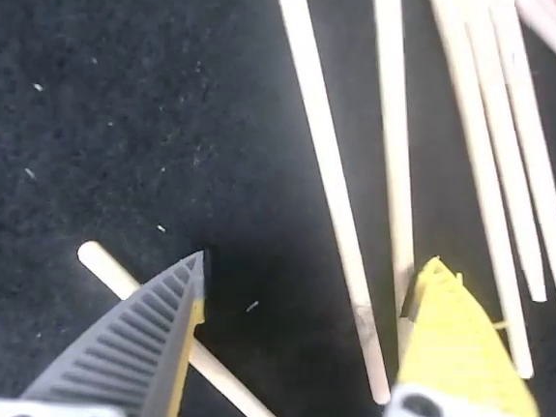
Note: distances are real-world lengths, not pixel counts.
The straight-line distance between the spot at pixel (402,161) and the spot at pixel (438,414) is 2.9 inches.
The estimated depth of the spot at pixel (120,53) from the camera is 4.2 inches.
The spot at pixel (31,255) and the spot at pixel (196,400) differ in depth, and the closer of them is the spot at pixel (31,255).
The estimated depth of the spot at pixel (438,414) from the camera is 3.0 inches.
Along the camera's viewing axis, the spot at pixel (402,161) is 5.1 inches out.
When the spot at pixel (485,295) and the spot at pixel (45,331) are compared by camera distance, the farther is the spot at pixel (485,295).
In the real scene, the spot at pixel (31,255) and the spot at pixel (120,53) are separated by 2.4 inches, point to point.
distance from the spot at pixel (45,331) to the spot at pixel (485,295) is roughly 5.5 inches
